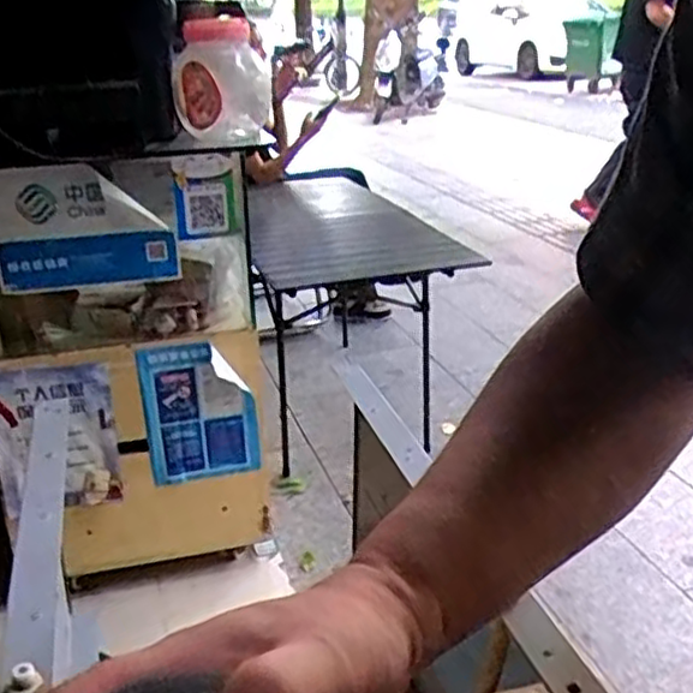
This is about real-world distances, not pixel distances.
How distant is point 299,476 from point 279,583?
546mm

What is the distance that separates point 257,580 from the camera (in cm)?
163.9

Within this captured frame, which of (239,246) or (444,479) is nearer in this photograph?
(444,479)

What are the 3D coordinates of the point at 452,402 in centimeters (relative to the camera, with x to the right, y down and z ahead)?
(33.9, 18.1, 259.7)

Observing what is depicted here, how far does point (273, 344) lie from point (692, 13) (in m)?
1.70

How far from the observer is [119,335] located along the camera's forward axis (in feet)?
4.73

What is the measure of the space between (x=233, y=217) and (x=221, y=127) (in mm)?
153

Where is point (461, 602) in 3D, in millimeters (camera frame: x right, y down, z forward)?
(50, 111, 351)

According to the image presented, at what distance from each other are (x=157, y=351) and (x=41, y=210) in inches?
11.85

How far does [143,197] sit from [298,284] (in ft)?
1.92

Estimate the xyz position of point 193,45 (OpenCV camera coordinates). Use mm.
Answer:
(-234, -463, 1225)

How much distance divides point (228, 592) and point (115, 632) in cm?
23.6

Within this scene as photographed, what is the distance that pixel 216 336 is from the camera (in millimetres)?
1431

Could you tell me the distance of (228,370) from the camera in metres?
1.43

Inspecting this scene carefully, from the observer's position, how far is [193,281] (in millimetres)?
1426

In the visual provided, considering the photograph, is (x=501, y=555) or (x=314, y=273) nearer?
(x=501, y=555)

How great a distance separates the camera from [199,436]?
1484 mm

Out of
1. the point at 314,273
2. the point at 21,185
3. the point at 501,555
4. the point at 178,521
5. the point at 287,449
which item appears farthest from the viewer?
the point at 287,449

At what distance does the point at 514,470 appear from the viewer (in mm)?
374

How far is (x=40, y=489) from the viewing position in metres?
0.59

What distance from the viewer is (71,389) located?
1.37 m

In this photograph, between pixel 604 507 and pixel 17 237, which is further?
pixel 17 237

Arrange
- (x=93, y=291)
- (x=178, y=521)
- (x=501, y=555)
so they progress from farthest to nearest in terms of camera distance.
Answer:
(x=178, y=521) → (x=93, y=291) → (x=501, y=555)
